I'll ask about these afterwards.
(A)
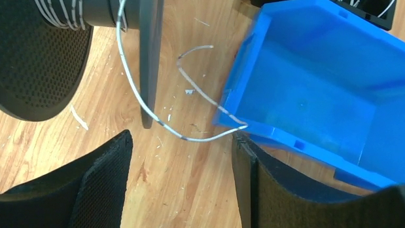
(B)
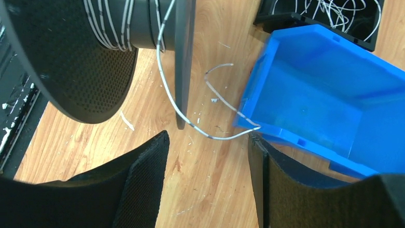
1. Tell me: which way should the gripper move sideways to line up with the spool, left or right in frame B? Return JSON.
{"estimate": "left"}
